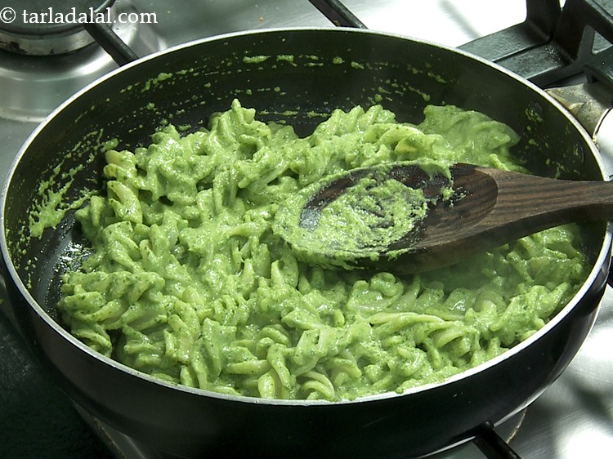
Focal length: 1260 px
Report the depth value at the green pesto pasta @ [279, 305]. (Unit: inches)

around 19.4 inches

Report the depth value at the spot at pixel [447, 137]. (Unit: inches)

around 22.4 inches

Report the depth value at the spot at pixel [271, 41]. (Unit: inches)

around 22.6 inches

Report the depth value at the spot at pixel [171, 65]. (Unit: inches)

around 22.2 inches

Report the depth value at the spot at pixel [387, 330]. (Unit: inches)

around 19.3 inches

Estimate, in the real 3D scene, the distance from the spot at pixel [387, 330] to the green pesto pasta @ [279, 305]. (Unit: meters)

around 0.043 meters

